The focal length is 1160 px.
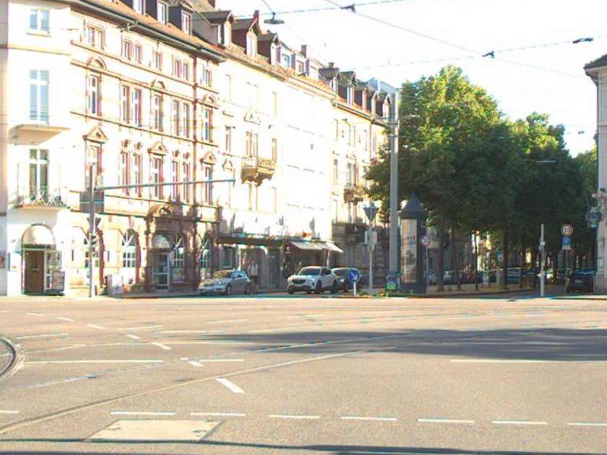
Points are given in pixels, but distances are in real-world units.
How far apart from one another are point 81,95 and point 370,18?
143ft

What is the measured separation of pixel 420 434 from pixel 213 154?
67.1m

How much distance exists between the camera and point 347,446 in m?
9.04

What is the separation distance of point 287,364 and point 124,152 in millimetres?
51716

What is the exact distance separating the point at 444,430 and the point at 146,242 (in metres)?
59.2

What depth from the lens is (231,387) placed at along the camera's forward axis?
12926 millimetres

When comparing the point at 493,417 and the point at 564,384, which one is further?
the point at 564,384

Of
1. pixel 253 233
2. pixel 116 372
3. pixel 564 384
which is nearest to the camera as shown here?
pixel 564 384

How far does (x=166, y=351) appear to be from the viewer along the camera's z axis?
17.9m

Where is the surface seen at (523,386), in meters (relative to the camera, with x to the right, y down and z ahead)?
(2.56, 1.77, 13.35)

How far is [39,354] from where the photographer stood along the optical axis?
17.7 meters

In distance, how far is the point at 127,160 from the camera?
66.8m

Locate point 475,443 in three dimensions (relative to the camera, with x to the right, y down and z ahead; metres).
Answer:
(1.40, 1.69, 9.39)

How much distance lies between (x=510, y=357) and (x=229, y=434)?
8.51m

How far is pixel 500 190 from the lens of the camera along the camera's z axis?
68554 mm

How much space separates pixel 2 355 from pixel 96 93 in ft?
154

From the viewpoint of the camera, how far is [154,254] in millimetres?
70297

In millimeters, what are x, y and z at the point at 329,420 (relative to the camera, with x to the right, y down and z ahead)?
(229, 1654, 10393)

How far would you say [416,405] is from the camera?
458 inches

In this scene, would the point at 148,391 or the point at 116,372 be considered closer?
the point at 148,391

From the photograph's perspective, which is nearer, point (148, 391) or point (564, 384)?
point (148, 391)

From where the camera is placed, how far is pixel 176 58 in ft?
236

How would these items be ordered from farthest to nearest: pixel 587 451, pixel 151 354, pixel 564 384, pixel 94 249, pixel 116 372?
1. pixel 94 249
2. pixel 151 354
3. pixel 116 372
4. pixel 564 384
5. pixel 587 451
